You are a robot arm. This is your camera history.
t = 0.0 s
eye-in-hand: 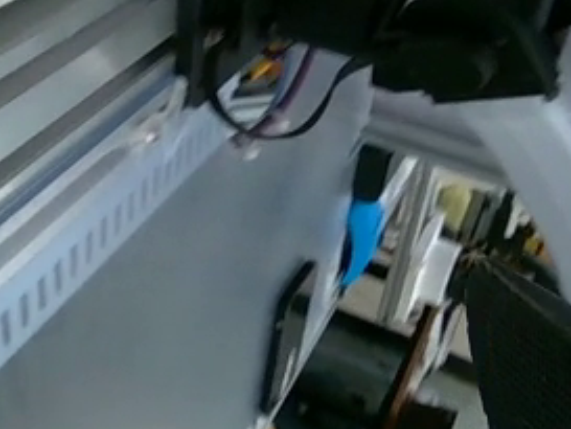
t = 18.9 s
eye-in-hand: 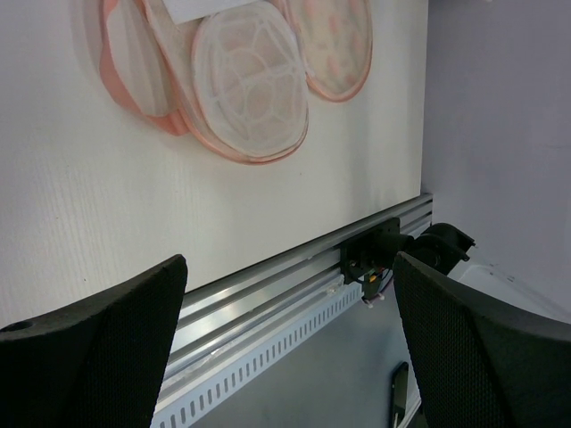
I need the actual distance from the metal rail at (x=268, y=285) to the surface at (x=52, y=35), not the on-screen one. Around 308 mm
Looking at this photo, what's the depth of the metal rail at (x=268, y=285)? Around 420 mm
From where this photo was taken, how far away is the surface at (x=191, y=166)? Around 319 mm
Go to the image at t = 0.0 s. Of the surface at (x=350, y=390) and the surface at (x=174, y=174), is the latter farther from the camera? No
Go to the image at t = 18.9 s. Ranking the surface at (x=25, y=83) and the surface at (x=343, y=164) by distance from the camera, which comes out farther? The surface at (x=343, y=164)
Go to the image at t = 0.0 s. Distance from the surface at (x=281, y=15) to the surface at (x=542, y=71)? Around 129 mm
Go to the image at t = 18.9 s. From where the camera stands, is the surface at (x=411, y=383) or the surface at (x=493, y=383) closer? The surface at (x=493, y=383)
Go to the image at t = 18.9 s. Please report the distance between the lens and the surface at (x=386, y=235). Around 578 mm
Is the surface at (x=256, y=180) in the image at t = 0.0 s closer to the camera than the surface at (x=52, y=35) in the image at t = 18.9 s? No
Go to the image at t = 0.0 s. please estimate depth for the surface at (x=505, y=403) Around 126 mm
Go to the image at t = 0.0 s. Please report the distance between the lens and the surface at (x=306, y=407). Around 4032 mm
